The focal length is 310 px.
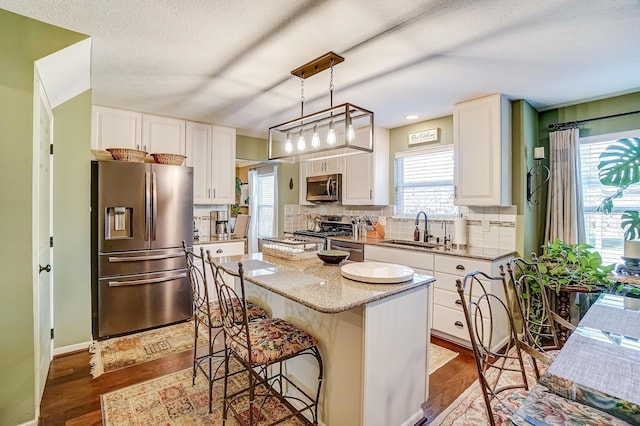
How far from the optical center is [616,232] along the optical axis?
303 centimetres

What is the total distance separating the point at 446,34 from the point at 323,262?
5.75 ft

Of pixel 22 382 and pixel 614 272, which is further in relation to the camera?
pixel 614 272

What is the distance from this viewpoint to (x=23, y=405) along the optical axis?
6.08 ft

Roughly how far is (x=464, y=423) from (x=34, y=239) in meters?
2.88

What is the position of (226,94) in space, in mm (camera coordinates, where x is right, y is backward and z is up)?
(-932, -3133, 1182)

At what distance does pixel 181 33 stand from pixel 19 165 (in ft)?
4.10

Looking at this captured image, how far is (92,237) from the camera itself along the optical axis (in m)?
3.10

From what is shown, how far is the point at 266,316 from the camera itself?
7.64 ft

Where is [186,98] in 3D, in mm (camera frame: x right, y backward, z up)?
(-1388, -3268, 1191)

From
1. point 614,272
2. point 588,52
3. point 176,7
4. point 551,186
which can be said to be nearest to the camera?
point 176,7

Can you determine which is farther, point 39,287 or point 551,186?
point 551,186

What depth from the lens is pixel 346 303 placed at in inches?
56.6

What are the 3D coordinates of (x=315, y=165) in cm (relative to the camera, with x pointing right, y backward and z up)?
(-7, -512, 77)

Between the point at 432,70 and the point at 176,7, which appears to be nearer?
the point at 176,7

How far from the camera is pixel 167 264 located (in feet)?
11.5

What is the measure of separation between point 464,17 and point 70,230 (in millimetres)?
3477

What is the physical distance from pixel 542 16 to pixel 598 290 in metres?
2.29

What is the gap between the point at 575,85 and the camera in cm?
279

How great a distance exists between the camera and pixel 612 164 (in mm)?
2953

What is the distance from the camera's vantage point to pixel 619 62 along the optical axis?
2352 millimetres

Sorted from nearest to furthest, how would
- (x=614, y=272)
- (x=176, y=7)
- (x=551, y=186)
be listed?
(x=176, y=7)
(x=614, y=272)
(x=551, y=186)

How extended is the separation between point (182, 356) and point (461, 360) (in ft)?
8.19
